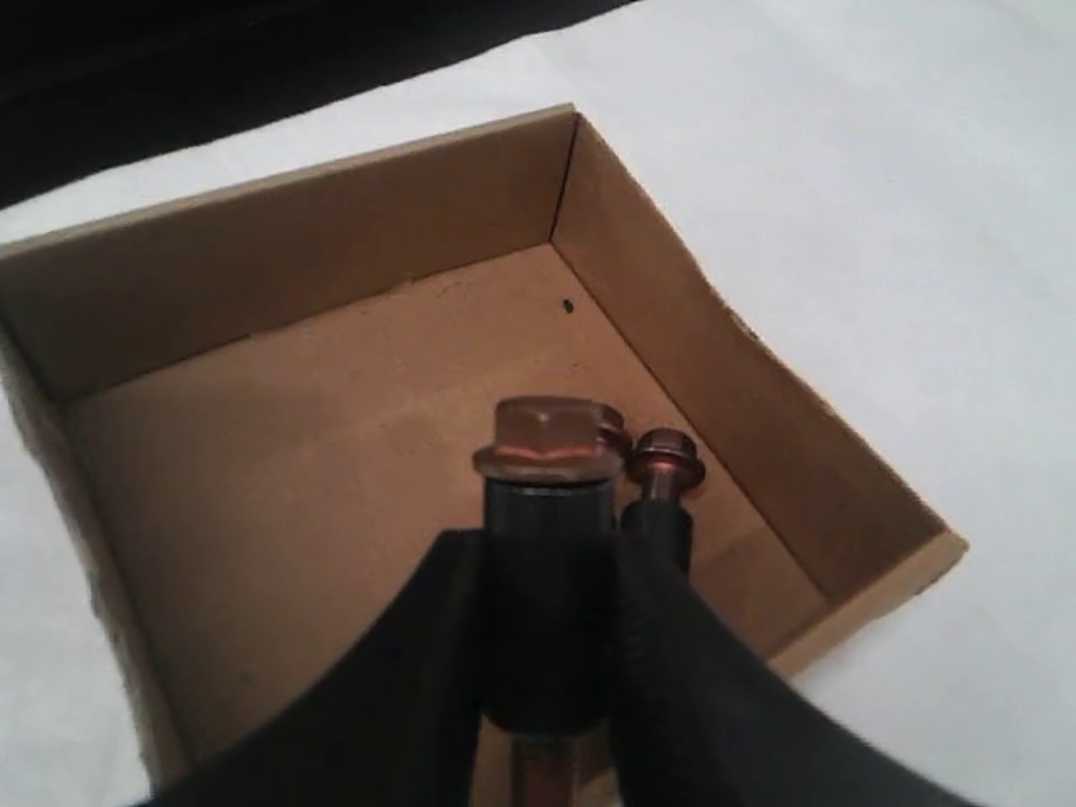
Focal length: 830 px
(1) How wide should I open the fingers to get around the bolt at (x=666, y=466)?
Solution: 0.018 m
(2) How far back from the lens is the bolt at (x=666, y=466)?
Options: 0.213 m | 0.118 m
Solution: 0.213 m
(3) Tell me how far into the scene the cardboard box sits, measured from the camera.
Options: 0.104 m | 0.225 m | 0.048 m | 0.022 m
Solution: 0.225 m
